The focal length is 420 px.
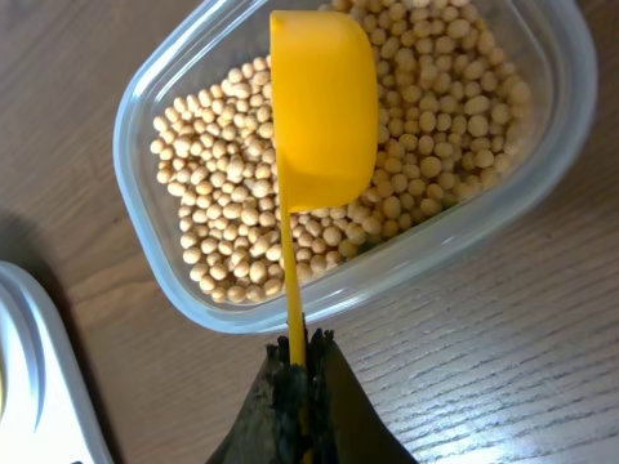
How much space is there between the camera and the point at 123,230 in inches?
10.54

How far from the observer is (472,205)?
12.1cm

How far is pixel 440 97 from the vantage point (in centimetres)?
15.5

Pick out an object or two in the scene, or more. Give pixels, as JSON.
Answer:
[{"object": "clear plastic tub", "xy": [555, 129]}, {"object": "bright yellow scoop", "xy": [323, 110]}]

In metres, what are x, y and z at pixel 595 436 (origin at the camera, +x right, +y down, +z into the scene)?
(0.113, 0.081, 0.170)

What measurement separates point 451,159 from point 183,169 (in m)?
0.108

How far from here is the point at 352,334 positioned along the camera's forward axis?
0.684 ft

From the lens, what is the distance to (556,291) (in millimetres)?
175

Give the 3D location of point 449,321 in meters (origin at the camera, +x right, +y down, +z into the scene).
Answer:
(0.063, 0.040, 0.191)

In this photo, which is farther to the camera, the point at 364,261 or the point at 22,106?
the point at 22,106

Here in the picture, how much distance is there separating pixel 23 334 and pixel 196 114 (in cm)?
19.5

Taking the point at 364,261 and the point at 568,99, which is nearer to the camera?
the point at 568,99

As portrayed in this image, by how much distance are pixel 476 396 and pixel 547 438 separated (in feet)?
0.099

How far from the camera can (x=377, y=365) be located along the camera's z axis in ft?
0.670

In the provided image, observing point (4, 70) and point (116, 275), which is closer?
point (116, 275)

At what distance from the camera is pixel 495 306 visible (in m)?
0.184

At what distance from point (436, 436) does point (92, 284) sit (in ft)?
0.758

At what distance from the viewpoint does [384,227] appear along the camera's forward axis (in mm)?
151
